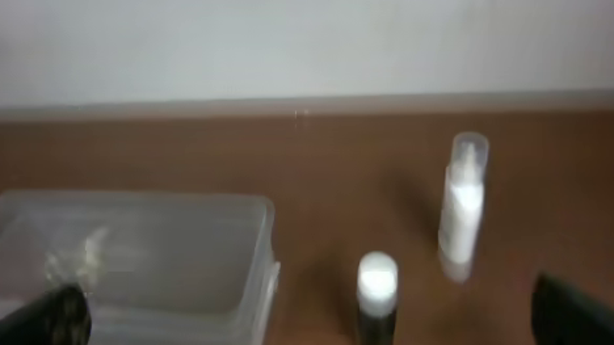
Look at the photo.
Input: Of the two, the surface at (361, 248) and the surface at (251, 89), which is closest to the camera?
Output: The surface at (361, 248).
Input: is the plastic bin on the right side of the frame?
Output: No, it's on the left.
Input: Check the photo: how much farther is the surface at (612, 290) than the dark white-capped bottle at (375, 307), in cm? Write numbers in words.
Output: Nine centimetres.
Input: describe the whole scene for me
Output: The camera looks across a brown surface with a pale wall behind it. A translucent bin is on the left, and two slim bottle-like items stand to the right of it. The image is blurry, and dark gripper tips show in the lower corners.
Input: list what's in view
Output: A translucent plastic bin, a white bottle with a clear cap, a dark bottle with a white top, a brown tabletop, a pale wall and dark gripper tips at the edges.
